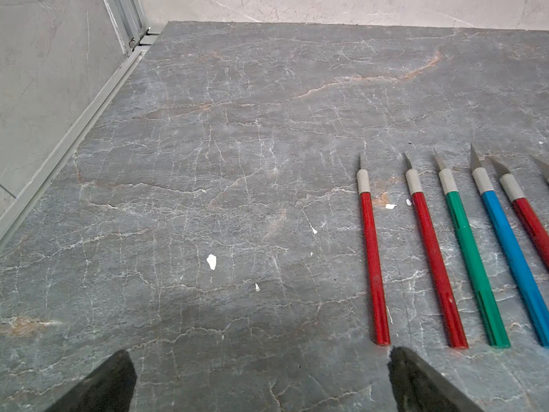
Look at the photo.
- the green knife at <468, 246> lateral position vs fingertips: right: 13 cm
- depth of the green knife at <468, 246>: 16 cm
